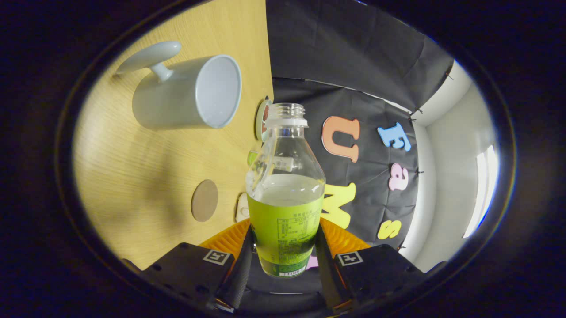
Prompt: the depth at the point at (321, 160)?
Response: 83.0 centimetres

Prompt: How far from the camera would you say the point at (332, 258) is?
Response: 6.5 centimetres

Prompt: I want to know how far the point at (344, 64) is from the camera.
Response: 70.6 centimetres

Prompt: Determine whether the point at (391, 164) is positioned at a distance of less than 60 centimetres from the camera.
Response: no

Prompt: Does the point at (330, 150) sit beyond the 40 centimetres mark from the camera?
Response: yes

